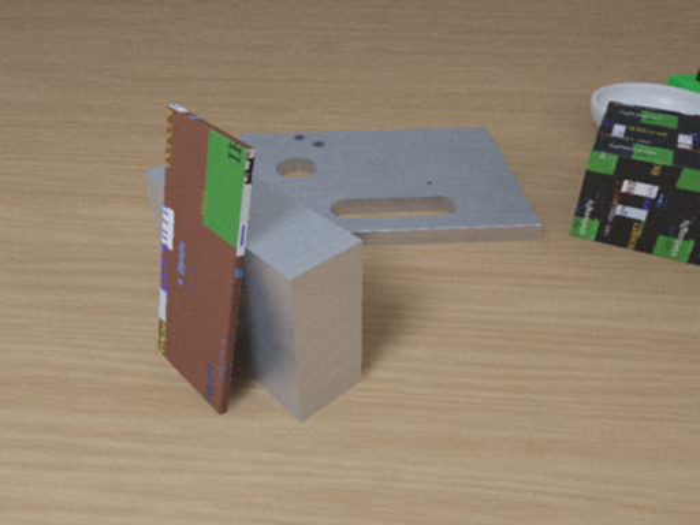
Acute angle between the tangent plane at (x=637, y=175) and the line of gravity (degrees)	0
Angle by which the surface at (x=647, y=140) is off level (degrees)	0
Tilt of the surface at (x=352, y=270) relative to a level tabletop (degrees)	90
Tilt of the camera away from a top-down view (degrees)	53
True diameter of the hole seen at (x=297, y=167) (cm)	3.3
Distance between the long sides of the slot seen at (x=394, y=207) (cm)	2.6
